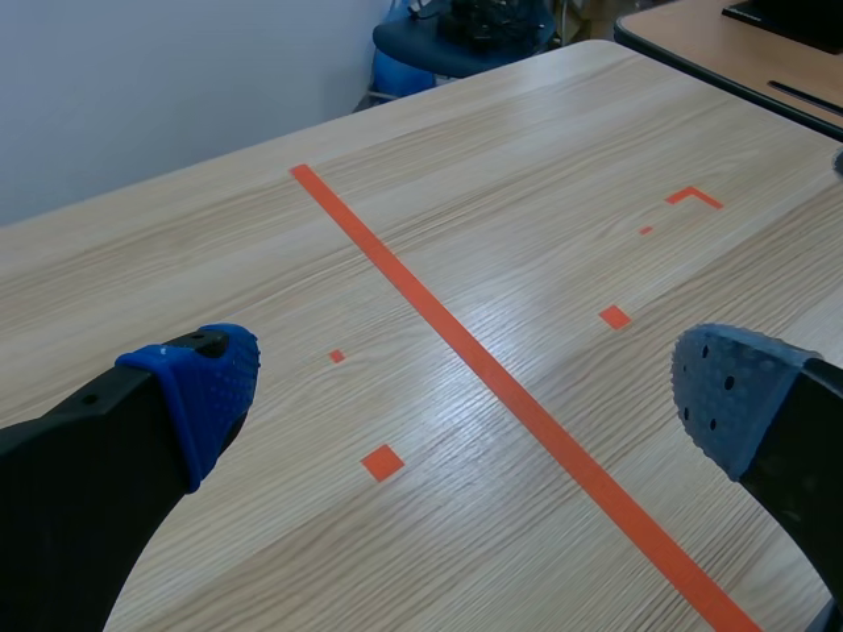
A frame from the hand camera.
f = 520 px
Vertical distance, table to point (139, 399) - 235 mm
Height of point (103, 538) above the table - 228 mm
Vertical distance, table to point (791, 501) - 225 mm
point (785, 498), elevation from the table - 224 mm
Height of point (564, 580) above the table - 0 mm
